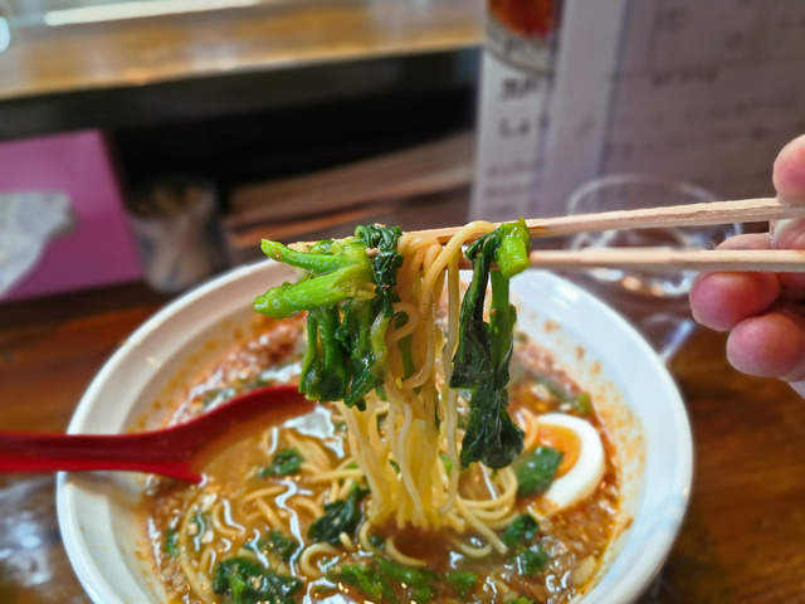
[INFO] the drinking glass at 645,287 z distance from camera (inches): 19.2
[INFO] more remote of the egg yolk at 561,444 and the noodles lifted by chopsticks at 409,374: egg yolk
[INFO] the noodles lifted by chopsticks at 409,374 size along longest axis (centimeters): 11.7
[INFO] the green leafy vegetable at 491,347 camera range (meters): 0.309
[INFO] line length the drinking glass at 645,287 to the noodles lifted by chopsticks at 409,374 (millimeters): 208
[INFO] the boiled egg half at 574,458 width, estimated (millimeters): 36
